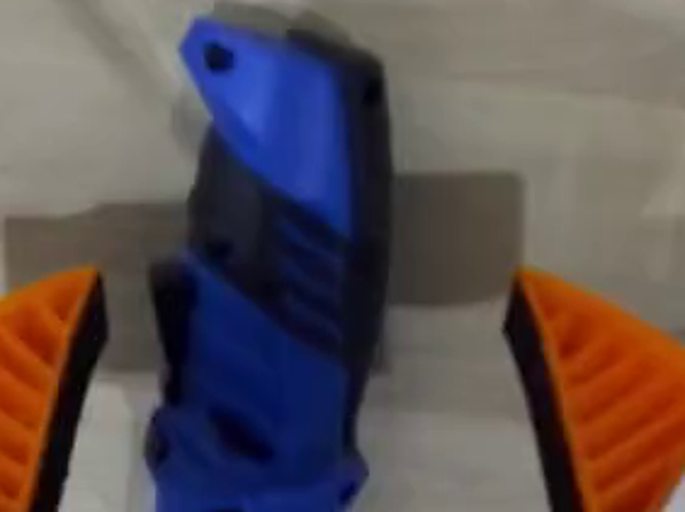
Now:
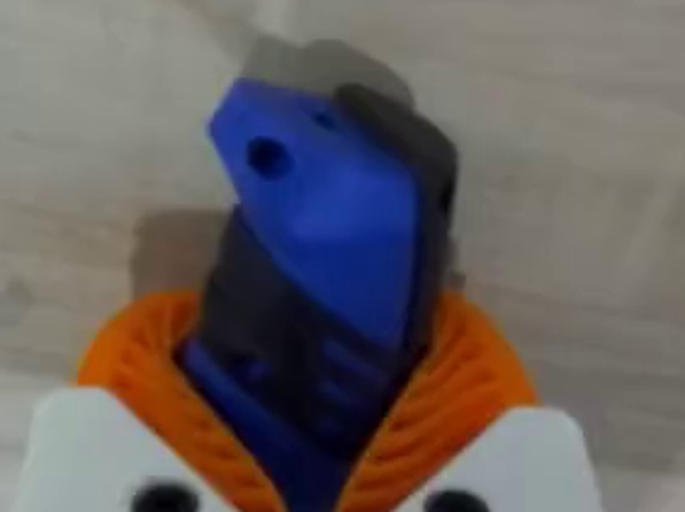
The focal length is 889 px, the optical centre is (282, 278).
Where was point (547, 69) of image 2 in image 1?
[453, 65]
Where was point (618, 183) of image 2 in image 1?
[526, 156]
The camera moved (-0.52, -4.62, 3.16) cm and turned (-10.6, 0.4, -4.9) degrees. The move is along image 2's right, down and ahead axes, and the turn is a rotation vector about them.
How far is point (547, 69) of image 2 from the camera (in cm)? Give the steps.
Same point in image 1: (453, 65)
Lens distortion: small
With the camera's turn undone = (453, 65) rotated by (10.6, -0.4, 4.9) degrees = (483, -102)
Shift in y = -102 − 69 = -171 px
Pixels from centre = -102 − 278 = -380 px
Depth = (focal length × move down − pixels from centre × move ahead) / shift = (889 × (-4.62) − (-380) × 3.16) / (-171) = (-4107.18 − (-1200.8)) / (-171) = -2906.38 / (-171) = 17.0 cm
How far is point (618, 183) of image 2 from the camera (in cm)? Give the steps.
Same point in image 1: (526, 156)
Lens distortion: small
With the camera's turn undone = (526, 156) rotated by (10.6, -0.4, 4.9) degrees = (546, 5)
Shift in y = 5 − 183 = -178 px
Pixels from centre = 5 − 278 = -273 px
Depth = (focal length × move down − pixels from centre × move ahead) / shift = (889 × (-4.62) − (-273) × 3.16) / (-178) = (-4107.18 − (-862.68)) / (-178) = -3244.5 / (-178) = 18.2 cm
